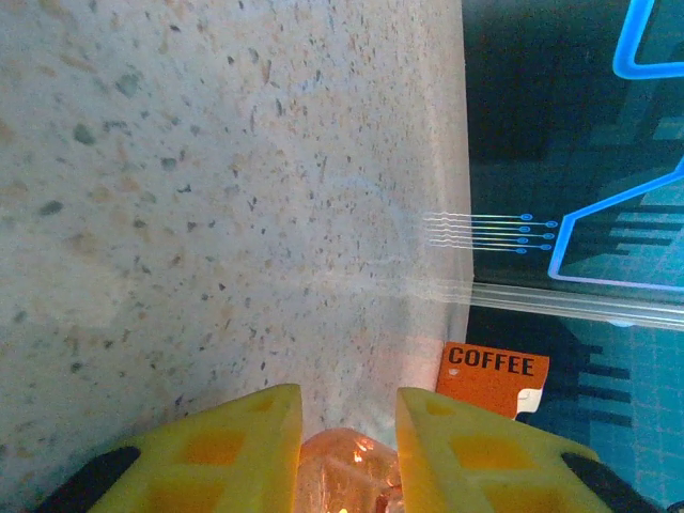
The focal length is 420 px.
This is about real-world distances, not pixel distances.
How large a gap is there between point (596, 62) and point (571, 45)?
3.4cm

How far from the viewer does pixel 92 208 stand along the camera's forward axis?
0.060 metres

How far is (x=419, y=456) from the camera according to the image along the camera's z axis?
6.9 centimetres

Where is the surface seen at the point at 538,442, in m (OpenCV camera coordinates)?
(0.031, 0.030, 0.065)

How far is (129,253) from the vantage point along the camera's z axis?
0.067 meters

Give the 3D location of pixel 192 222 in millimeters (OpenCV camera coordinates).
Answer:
(-29, -6, 79)

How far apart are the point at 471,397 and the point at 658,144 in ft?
1.210

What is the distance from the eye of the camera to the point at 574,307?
2.784 feet

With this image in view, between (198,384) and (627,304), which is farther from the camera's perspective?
(627,304)

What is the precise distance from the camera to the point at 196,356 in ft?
0.274

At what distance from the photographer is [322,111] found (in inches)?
5.09

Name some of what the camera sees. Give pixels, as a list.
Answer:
- orange carafe (347,470)

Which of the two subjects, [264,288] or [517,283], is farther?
[517,283]

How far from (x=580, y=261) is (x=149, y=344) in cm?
81.7

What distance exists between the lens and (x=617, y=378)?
783 mm

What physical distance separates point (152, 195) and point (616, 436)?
0.916 m

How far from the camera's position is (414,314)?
296 millimetres

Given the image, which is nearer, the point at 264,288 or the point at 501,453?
the point at 501,453
